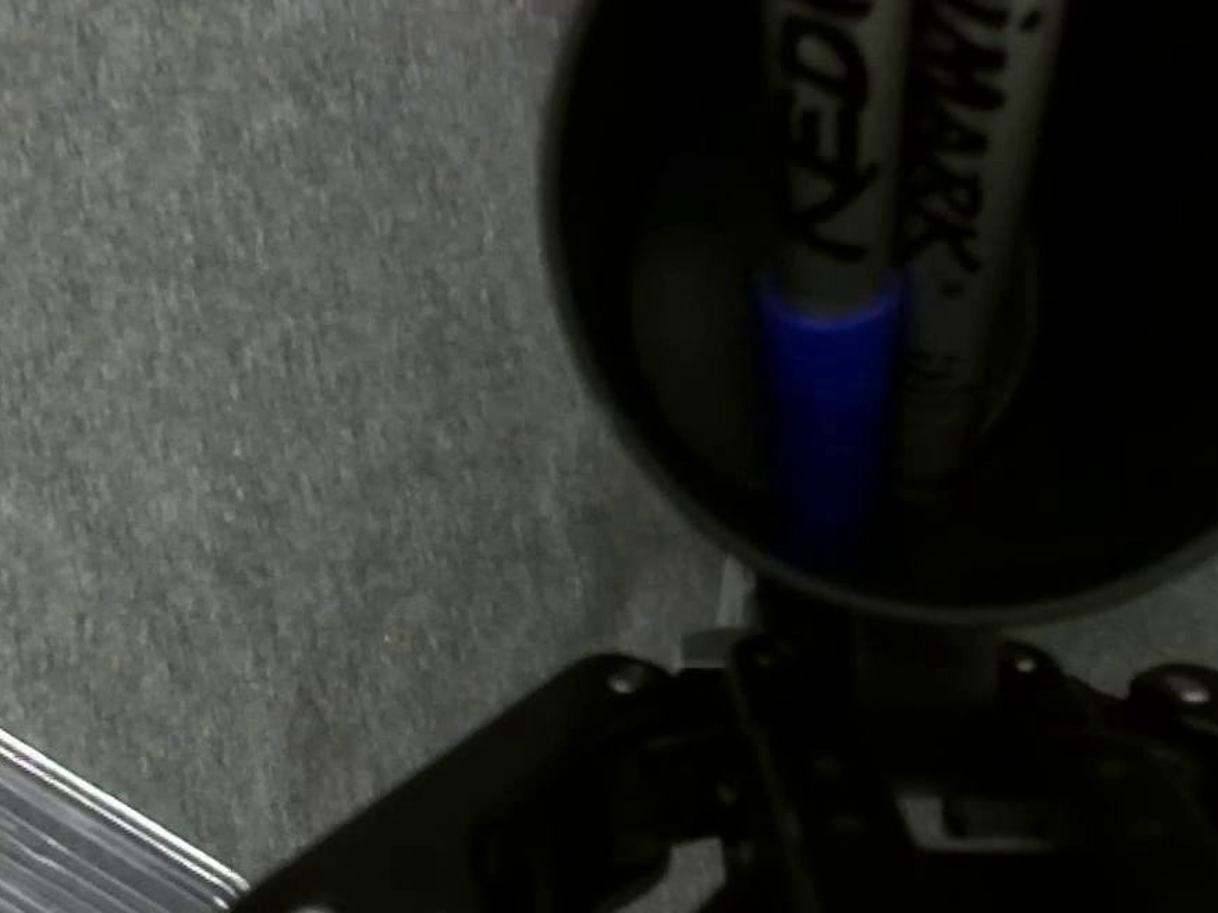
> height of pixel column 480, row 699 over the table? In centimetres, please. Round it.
~0 cm
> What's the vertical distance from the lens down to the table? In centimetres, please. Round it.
~20 cm
